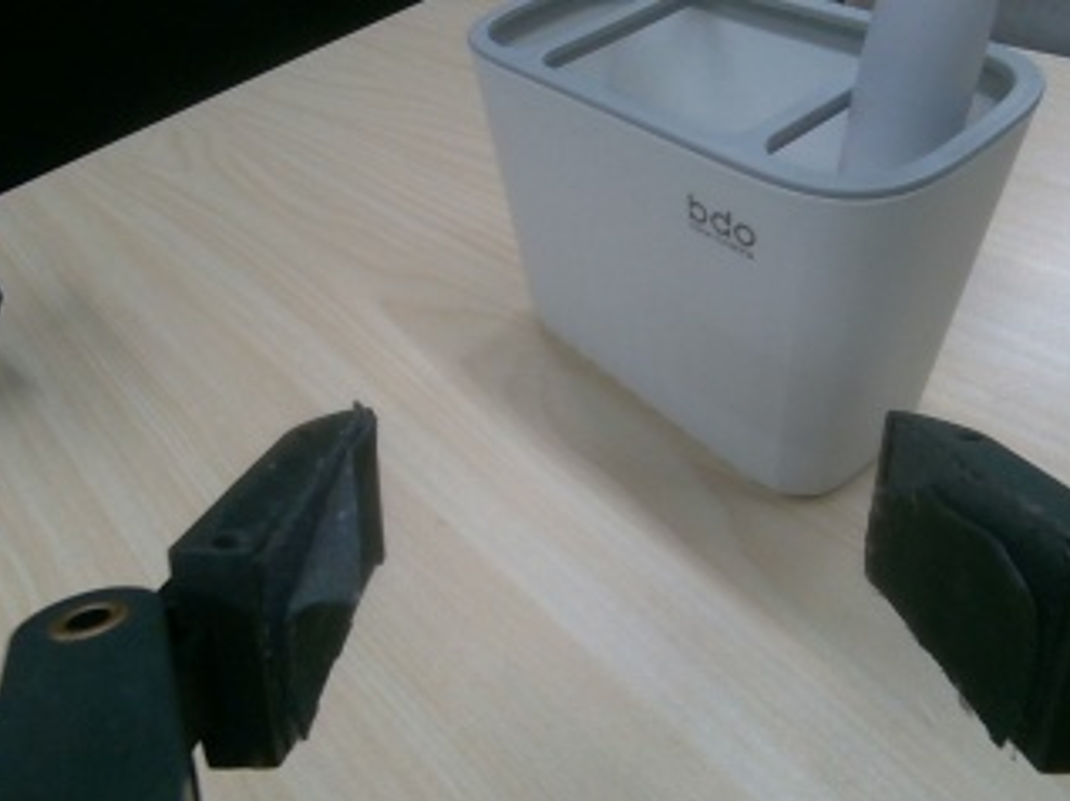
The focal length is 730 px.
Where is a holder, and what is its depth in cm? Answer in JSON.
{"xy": [755, 254], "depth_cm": 16.4}
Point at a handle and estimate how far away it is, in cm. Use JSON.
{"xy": [910, 75], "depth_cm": 14.7}
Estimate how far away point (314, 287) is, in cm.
33.2
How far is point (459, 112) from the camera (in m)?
0.428
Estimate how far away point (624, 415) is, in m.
0.260
